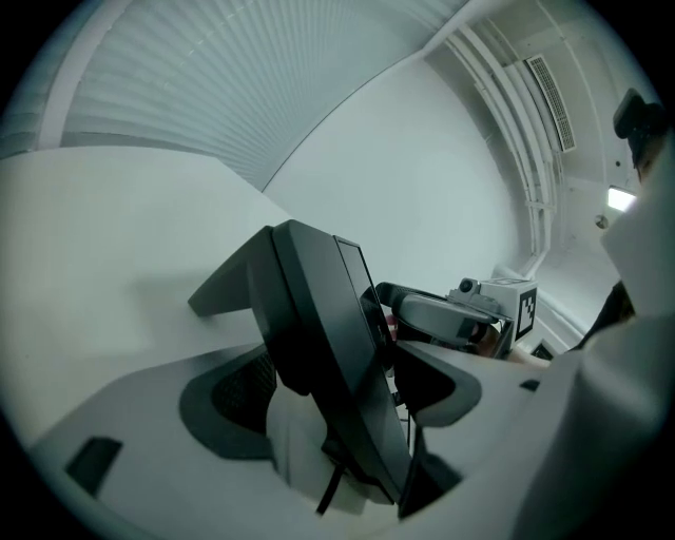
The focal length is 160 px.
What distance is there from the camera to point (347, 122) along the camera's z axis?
3.134ft

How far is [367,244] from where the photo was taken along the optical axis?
1.39 m

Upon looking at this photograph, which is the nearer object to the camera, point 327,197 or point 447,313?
point 447,313

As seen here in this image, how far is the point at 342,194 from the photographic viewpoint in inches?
47.19

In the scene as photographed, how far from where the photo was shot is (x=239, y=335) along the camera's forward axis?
152 millimetres

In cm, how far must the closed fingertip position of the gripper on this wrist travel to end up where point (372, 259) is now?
137.7

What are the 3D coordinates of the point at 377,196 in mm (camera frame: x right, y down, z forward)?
(329, -597, 1243)

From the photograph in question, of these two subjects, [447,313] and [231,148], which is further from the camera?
[231,148]

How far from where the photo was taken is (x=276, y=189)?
109.1cm

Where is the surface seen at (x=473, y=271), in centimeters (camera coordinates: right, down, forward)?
(181.6, 4.9, 175.7)

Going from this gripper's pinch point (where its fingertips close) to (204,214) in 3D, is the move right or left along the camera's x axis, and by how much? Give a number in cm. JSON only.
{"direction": "left", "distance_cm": 20.2}

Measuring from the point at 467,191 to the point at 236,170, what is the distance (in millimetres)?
2032

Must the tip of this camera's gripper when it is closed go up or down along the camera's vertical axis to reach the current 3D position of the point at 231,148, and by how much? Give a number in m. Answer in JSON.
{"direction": "up", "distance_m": 0.457}

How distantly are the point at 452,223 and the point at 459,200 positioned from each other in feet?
0.81

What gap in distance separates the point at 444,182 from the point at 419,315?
1.73m

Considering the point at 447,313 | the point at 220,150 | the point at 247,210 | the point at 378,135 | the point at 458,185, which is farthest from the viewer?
the point at 458,185

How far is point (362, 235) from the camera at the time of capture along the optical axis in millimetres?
1354

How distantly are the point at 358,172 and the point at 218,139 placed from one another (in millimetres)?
1040

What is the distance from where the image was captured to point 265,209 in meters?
0.38

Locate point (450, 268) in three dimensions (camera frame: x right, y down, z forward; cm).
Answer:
(133.8, 0.5, 165.0)

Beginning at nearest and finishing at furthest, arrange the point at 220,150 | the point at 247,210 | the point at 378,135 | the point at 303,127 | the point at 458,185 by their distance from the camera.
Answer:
the point at 247,210 < the point at 220,150 < the point at 303,127 < the point at 378,135 < the point at 458,185

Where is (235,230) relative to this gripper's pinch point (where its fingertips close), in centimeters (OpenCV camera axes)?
(-17.1, -11.4, 11.6)

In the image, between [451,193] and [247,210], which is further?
[451,193]

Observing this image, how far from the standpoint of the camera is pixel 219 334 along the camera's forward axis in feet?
0.44

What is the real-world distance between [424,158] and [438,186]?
0.29 meters

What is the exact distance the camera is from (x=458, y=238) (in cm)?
152.1

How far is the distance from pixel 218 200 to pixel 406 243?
148.8 centimetres
